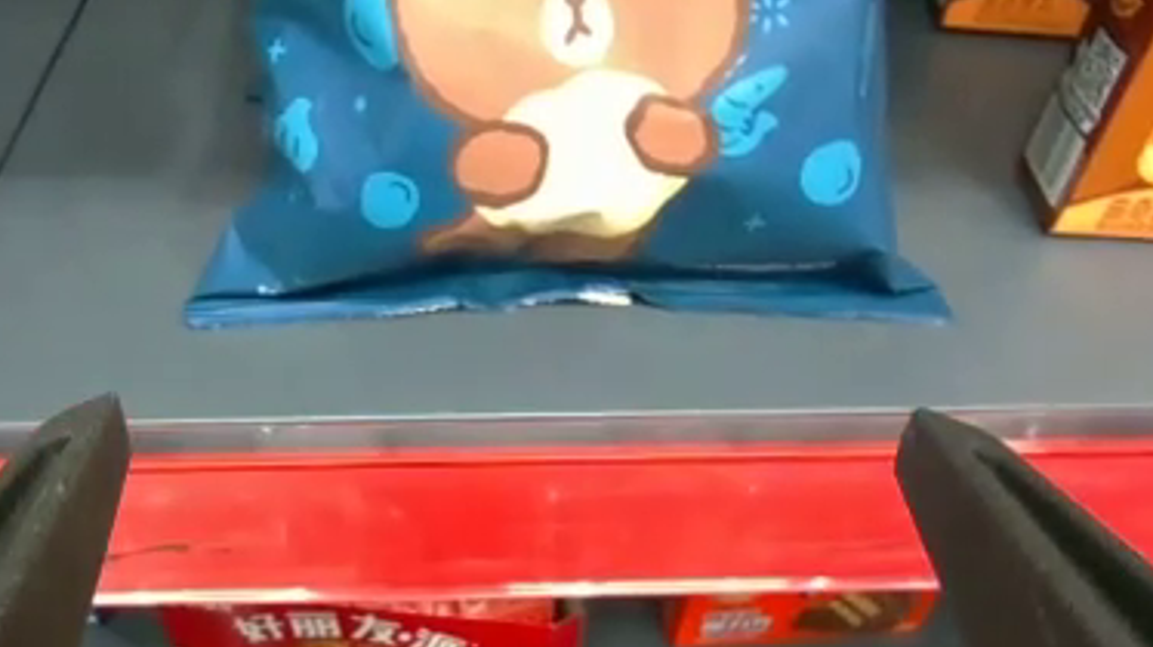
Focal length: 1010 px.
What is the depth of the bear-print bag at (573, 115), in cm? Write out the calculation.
Actual size ≈ 14.3 cm
Edges: (271, 118), (884, 113)
Size in pixels = √((884 - 271)² + (118 - 113)²) = 613 px
Depth = focal length × actual size / size in pixels = 1010 × 14.3 / 613 = 23.6 cm
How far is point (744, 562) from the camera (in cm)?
24.4
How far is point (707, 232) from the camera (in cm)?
24.1
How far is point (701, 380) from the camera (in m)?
0.248
